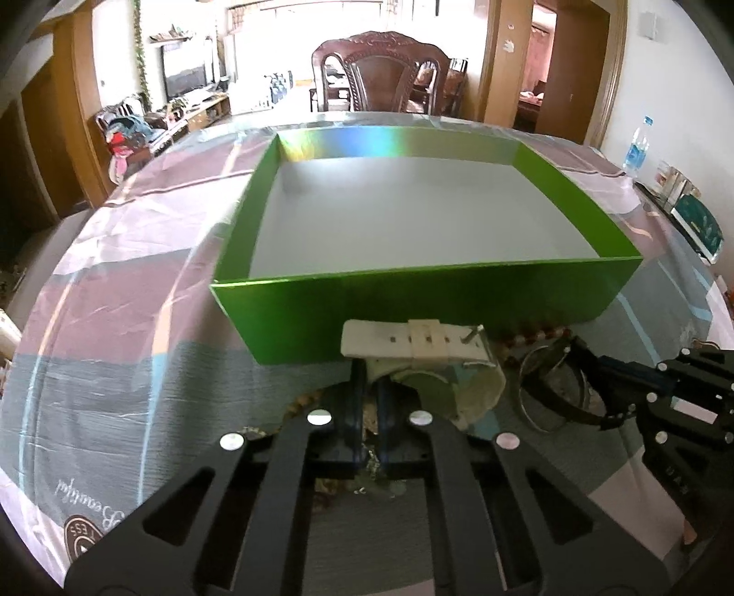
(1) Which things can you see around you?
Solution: Green box, white strap, black gripper, tablecloth, wooden chairs, plastic bottle, television
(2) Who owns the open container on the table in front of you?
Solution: Can't tell from the photo
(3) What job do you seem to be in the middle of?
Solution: I seem to be picking up watches or bands from the table, probably to put them in the green box.
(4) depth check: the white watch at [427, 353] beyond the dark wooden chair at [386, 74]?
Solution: No.
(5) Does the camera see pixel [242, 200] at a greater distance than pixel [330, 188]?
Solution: No.
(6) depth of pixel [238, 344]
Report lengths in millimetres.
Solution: Roughly 171 mm.
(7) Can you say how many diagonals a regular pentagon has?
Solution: A regular pentagon has five diagonals.
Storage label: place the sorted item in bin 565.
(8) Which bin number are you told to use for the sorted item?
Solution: Bin 565
